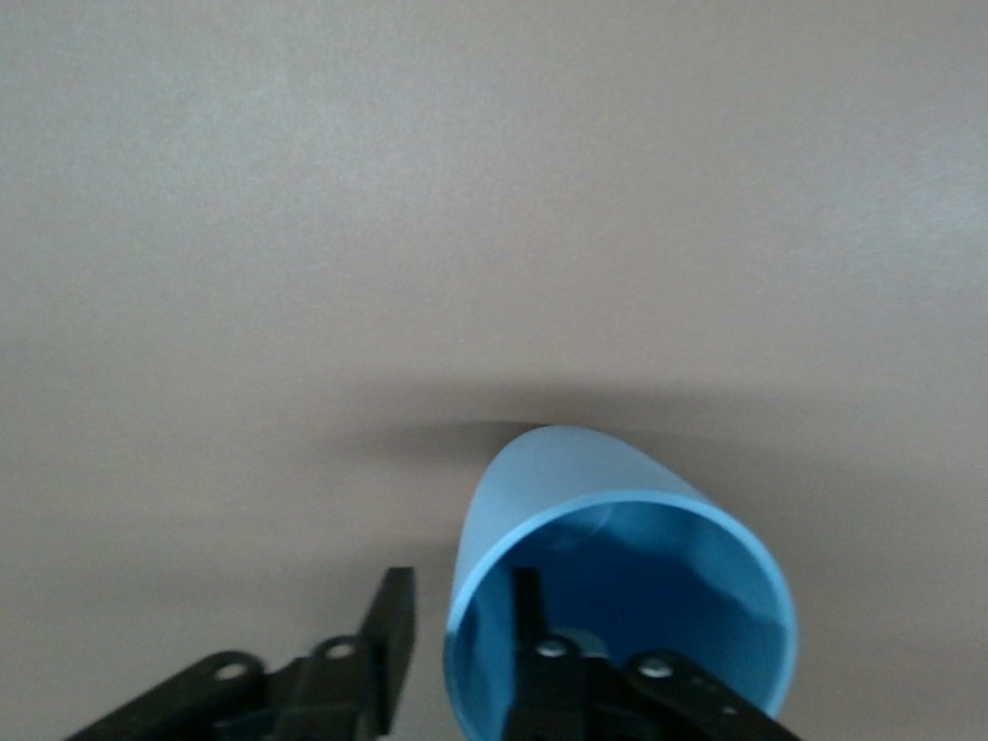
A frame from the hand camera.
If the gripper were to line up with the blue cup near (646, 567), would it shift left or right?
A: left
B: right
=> B
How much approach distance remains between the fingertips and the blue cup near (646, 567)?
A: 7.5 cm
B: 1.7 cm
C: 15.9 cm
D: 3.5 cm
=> D
